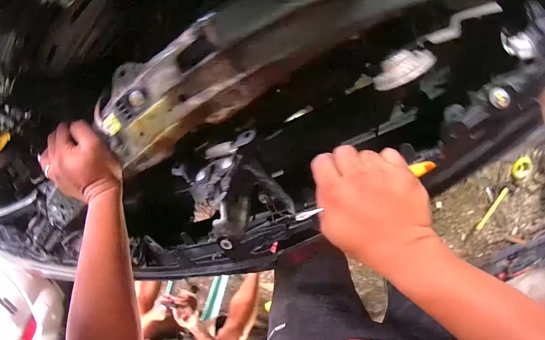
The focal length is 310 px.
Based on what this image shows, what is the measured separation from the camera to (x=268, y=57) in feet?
0.880

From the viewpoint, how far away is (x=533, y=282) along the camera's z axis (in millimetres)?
1106

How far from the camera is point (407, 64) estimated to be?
25.4 cm

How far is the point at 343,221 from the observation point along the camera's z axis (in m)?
0.282

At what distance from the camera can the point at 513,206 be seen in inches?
40.90

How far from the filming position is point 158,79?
0.289m

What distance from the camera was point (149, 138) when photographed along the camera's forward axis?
35.3 centimetres

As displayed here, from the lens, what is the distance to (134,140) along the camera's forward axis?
0.358 meters

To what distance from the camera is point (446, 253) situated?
0.841ft
